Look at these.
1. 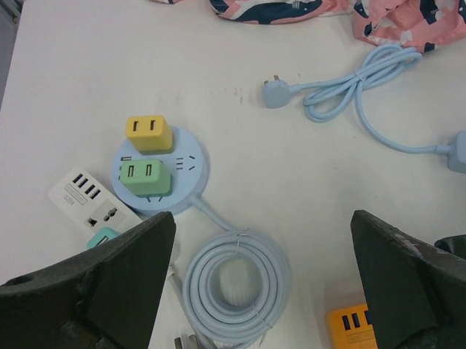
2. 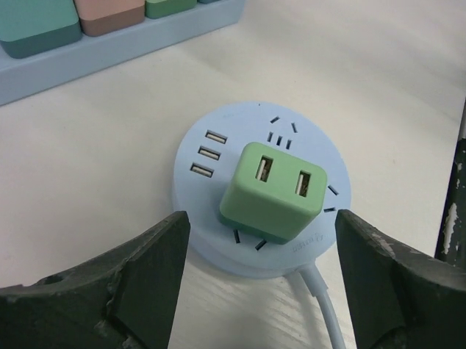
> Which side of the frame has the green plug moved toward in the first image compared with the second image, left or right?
left
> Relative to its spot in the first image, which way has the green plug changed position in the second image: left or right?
right
